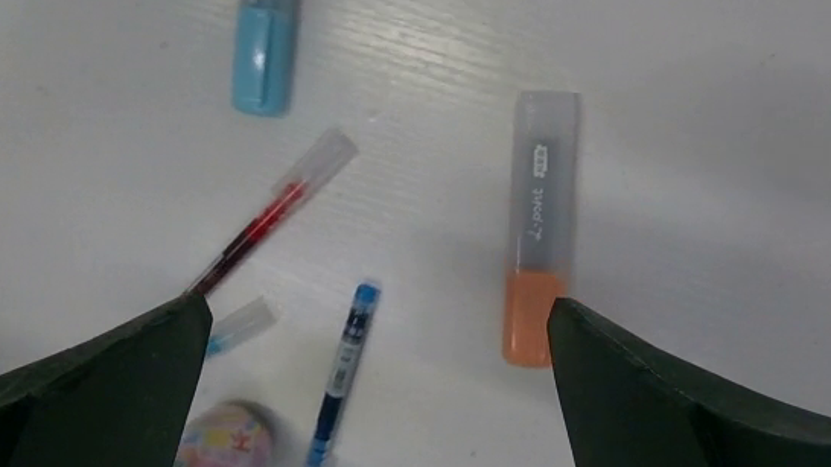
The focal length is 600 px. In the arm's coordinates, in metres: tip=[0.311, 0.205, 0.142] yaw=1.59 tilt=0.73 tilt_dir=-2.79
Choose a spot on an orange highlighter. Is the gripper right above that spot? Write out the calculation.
Orange highlighter: pixel (548, 116)
Going straight down, the gripper lands at: (463, 228)
Offset right in the image: about 0.034 m
Offset up in the image: about 0.048 m
Image right, in the arm's axes = (cos(yaw), sin(yaw)) = (cos(1.59), sin(1.59)) = (-0.019, 1.000)
Image up, in the arm's axes = (-sin(yaw), cos(yaw)) = (-1.000, -0.019)
Move = offset right * image right + offset up * image up = 0.034 * (-0.019, 1.000) + 0.048 * (-1.000, -0.019) = (-0.049, 0.033) m
Goal = tip + move = (0.311, 0.205) + (-0.049, 0.033) = (0.262, 0.238) m
Distance to move = sqrt((-0.049)^2 + 0.033^2) = 0.059 m
Lined up (within 0.02 m)? 0.059 >= 0.02, so no
